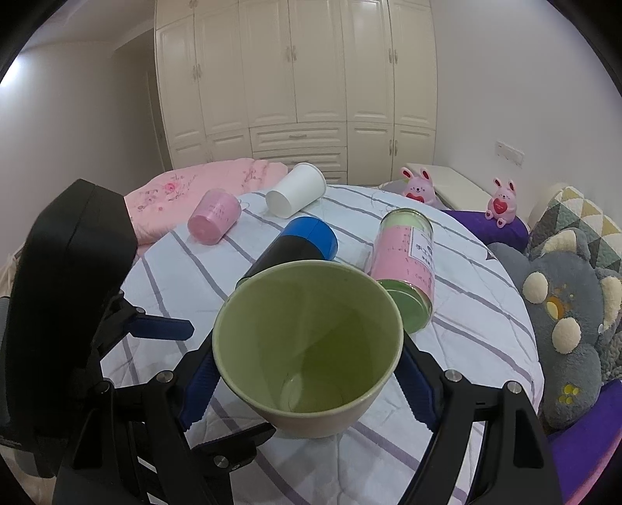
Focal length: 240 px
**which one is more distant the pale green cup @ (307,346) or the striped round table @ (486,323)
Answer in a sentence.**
The striped round table is the more distant one.

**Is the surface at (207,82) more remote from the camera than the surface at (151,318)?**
Yes

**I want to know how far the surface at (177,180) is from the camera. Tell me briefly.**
Close to 114.2 centimeters.

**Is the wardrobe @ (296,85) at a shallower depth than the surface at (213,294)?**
No

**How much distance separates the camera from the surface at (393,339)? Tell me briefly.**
9.2 centimeters.

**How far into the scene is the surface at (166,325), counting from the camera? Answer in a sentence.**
I'd estimate 15.4 centimeters.

